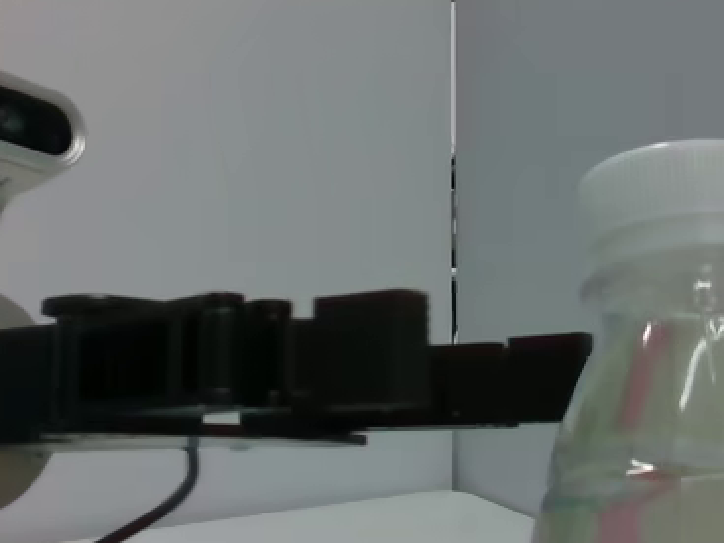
Depth of the spot at 117,213 from the viewer?

79.0 centimeters

Could you estimate how far the spot at 36,538 is from the camera?

78.4 centimeters

Camera-to-spot at 528,2 range?

78.9 centimeters

Can you tell how far the spot at 522,217 is from the camera?

80.6 centimeters

Between the spot at 85,56 and the spot at 522,217, how far is it?

30.2 centimeters

please estimate depth for the spot at 85,56

77.4 centimeters

